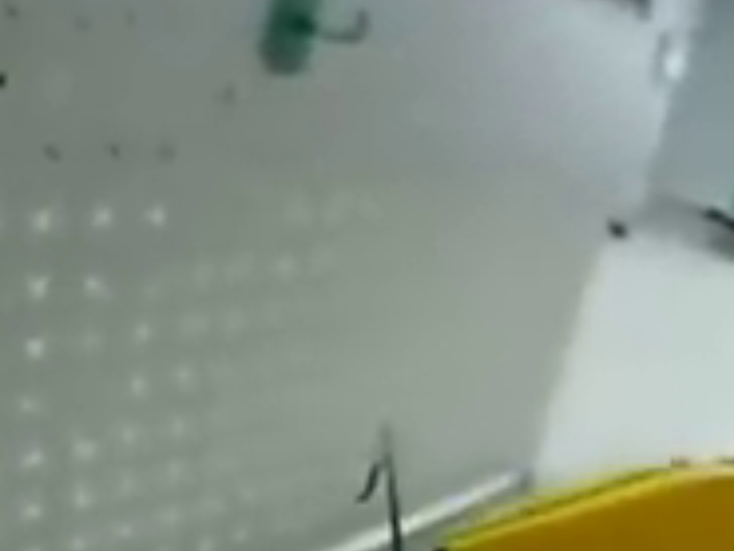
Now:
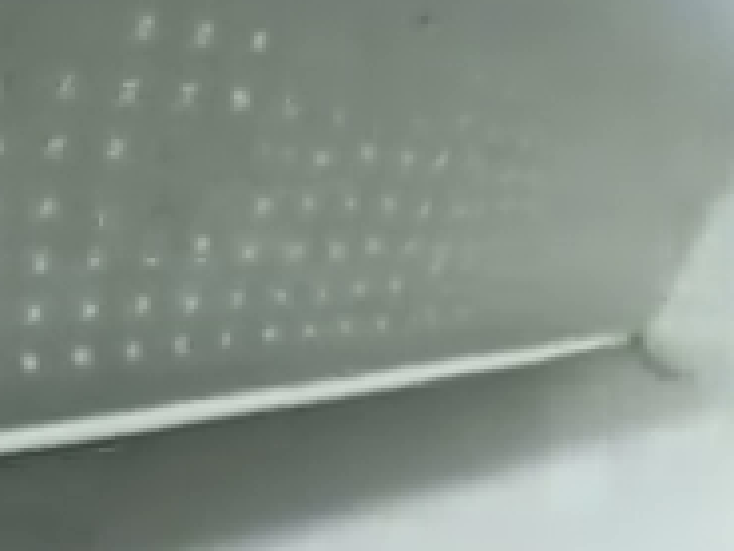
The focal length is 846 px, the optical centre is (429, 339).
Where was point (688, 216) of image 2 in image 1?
[551, 344]
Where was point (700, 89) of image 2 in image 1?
[535, 218]
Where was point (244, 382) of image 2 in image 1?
out of view
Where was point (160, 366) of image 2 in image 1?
out of view
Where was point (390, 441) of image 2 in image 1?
out of view
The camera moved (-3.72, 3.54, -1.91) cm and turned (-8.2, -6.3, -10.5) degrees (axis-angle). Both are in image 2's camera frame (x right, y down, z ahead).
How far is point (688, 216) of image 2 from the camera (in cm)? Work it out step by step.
Match in image 1: (551, 344)
Lens distortion: too large to triangulate
Estimated depth ≈ 64.8 cm
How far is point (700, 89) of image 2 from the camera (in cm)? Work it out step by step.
Match in image 1: (535, 218)
Lens distortion: too large to triangulate
Estimated depth ≈ 54.6 cm
